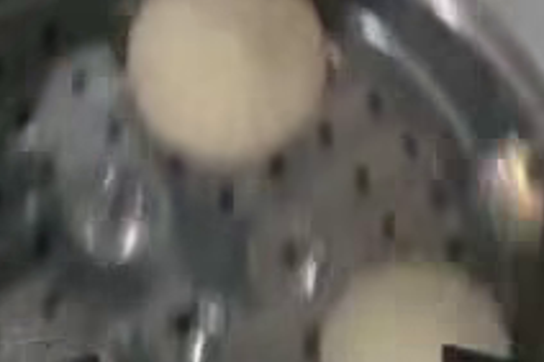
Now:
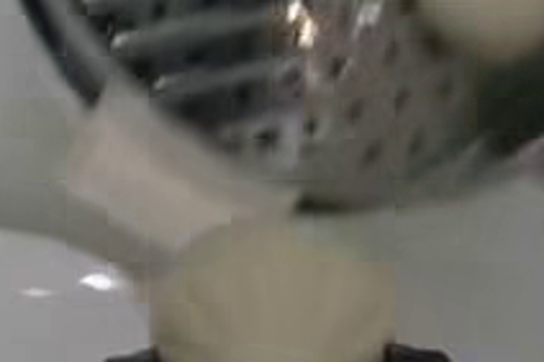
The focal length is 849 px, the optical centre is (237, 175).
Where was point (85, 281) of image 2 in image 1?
out of view
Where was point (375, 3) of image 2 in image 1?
out of view
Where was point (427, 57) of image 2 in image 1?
out of view
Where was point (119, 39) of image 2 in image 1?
out of view
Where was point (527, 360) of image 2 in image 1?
out of view
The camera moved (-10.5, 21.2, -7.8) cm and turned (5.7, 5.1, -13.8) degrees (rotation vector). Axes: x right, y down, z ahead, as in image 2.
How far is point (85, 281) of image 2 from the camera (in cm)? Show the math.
In image 1: out of view, so can't triangulate
Depth by eye ≈ 48.9 cm
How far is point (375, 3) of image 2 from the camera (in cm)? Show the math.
In image 1: out of view, so can't triangulate
Depth by eye ≈ 40.5 cm
